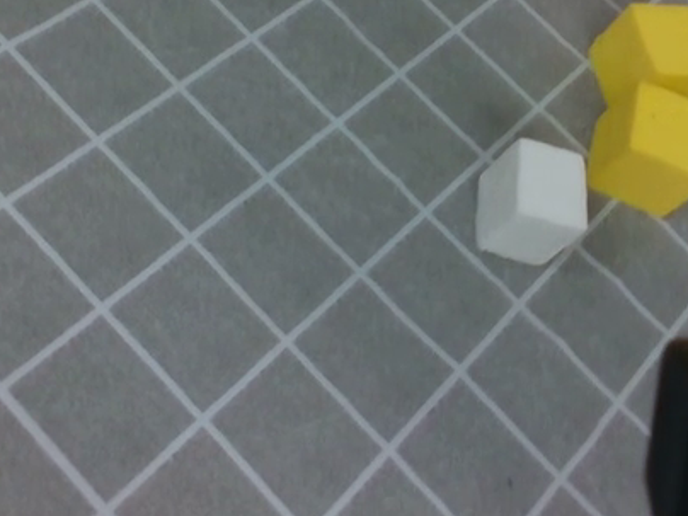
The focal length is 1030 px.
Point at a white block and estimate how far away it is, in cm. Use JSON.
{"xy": [532, 196], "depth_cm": 35.7}
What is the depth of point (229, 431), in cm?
32.2
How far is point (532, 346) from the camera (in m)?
0.370
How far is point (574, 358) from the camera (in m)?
0.373
